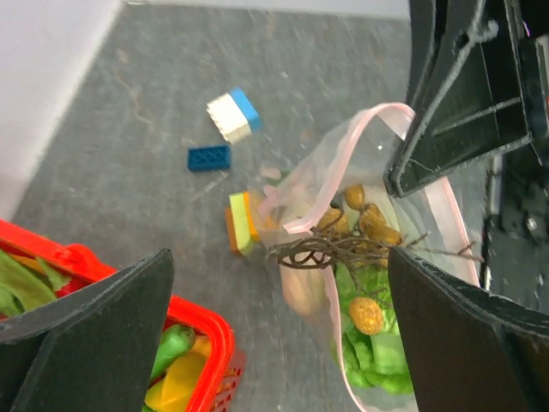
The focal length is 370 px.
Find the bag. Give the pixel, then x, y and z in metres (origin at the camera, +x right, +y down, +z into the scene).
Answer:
(377, 350), at (0.073, 0.102, 0.259)

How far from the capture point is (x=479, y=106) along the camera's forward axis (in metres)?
0.200

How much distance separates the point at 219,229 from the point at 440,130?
0.393 m

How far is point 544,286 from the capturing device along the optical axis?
44.1 cm

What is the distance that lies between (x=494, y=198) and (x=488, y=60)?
0.361 metres

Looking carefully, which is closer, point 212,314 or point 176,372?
point 212,314

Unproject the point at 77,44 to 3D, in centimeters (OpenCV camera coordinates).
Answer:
(-36.8, -30.3, 69.7)

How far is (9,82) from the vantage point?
23.20 inches

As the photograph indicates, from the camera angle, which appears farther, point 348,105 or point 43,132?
point 43,132

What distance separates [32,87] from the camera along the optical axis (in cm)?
62.8

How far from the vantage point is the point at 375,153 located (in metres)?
0.209

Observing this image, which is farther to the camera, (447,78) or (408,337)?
(447,78)

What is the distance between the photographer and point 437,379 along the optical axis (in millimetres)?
99

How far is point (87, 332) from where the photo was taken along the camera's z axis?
84mm

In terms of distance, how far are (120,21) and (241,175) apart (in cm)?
44.6

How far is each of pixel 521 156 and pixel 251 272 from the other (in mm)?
384

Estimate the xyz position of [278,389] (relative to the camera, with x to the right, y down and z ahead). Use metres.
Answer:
(0.005, 0.223, 0.450)

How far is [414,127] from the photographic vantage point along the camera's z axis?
0.191m
